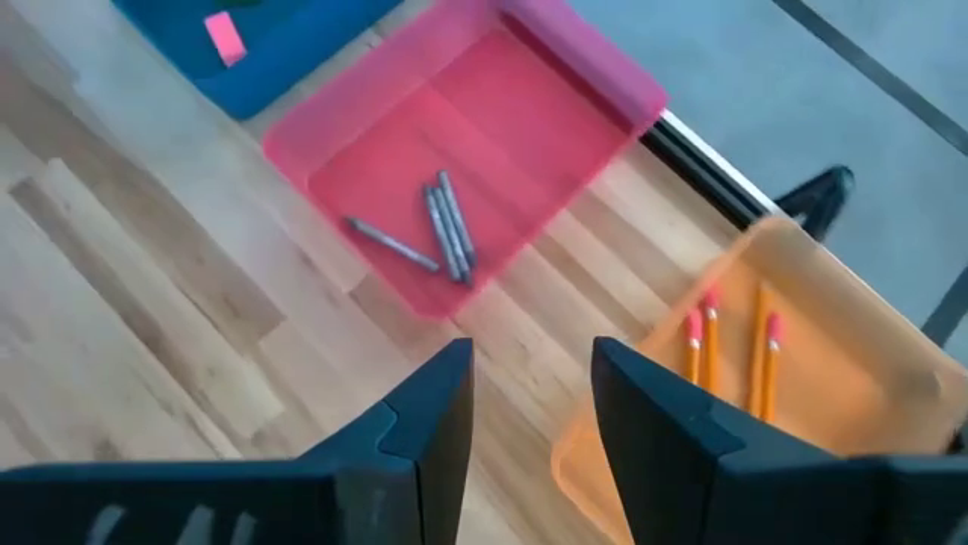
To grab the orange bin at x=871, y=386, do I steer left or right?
Right for the orange bin at x=871, y=386.
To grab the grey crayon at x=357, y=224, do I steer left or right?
Left for the grey crayon at x=357, y=224.
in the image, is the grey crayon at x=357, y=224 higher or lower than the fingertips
In the image, the grey crayon at x=357, y=224 appears higher than the fingertips.
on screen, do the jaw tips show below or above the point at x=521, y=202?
In the frame, the jaw tips are below the point at x=521, y=202.
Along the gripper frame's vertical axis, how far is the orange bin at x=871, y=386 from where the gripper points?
Move the gripper 17 cm down.
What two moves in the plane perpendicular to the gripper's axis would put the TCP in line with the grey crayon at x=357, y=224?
Shift 12 cm left and 5 cm down.
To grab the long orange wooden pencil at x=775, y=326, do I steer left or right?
Right for the long orange wooden pencil at x=775, y=326.
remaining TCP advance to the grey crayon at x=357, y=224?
Still 29 cm.
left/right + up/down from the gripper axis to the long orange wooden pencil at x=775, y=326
Shift 22 cm right and 12 cm down.
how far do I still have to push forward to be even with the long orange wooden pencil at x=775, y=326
About 26 cm along the axis.
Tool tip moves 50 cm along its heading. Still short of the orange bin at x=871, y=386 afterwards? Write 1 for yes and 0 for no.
0
